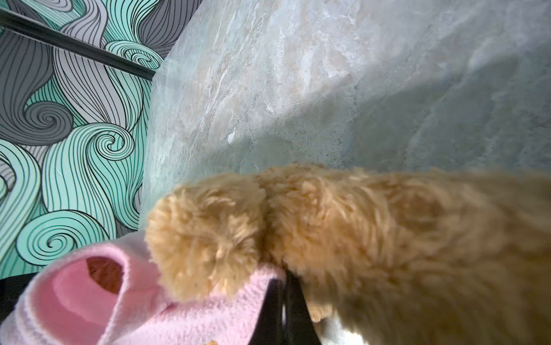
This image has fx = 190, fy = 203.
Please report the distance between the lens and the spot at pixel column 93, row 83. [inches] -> Roughly 24.5 in.
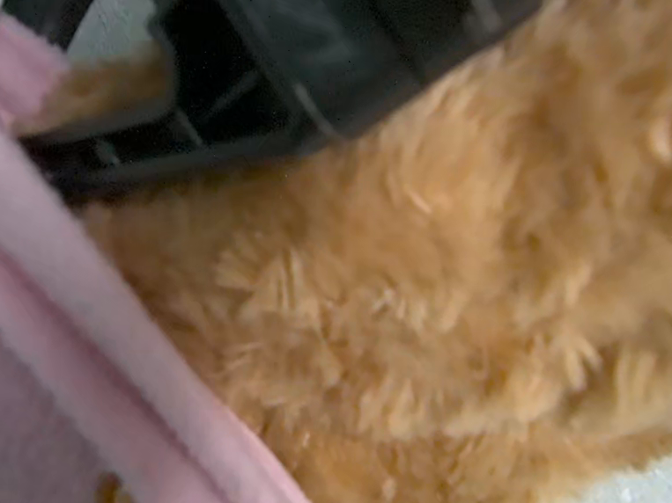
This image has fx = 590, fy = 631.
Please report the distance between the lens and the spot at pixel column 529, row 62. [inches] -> Roughly 2.7 in.
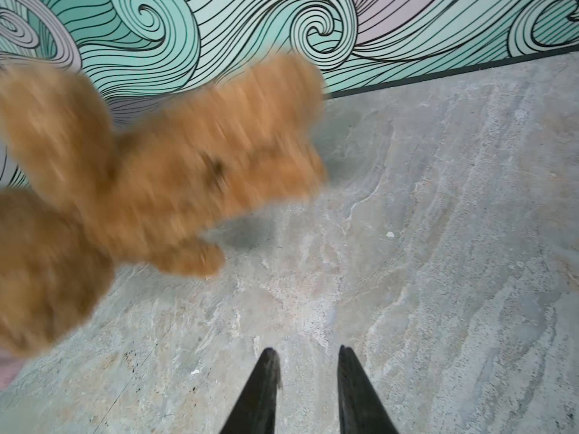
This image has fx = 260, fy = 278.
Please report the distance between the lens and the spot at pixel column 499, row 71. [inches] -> Roughly 13.9 in.
